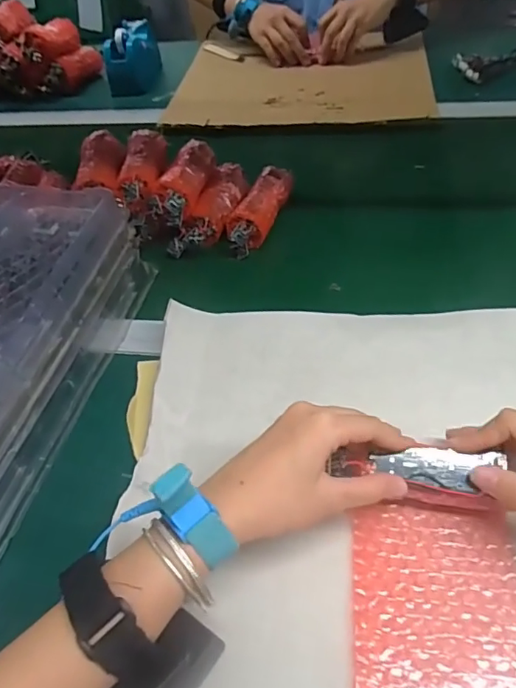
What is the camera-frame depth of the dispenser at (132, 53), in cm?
88.1
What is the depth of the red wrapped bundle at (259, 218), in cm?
57.0
